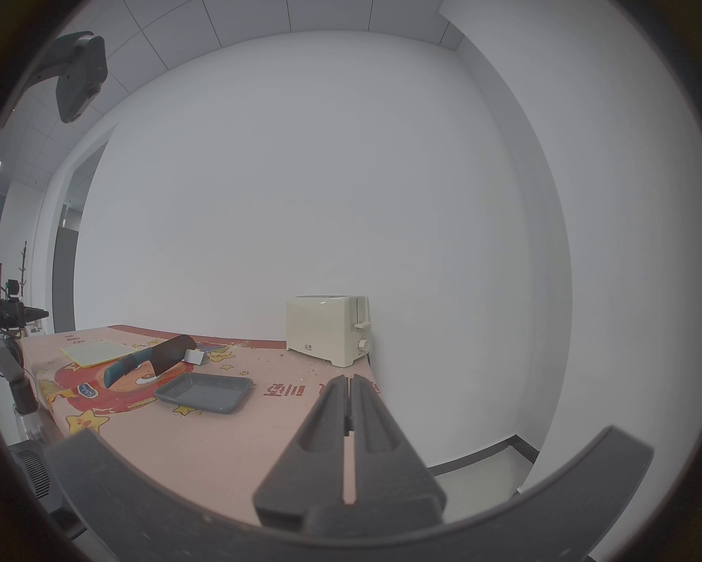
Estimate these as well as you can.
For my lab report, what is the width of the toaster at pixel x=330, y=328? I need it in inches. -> Approximately 6.0 in.
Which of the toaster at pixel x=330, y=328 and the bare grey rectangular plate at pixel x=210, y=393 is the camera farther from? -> The toaster.
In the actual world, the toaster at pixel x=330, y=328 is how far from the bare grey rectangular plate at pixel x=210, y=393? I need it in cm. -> Approximately 27.4 cm.
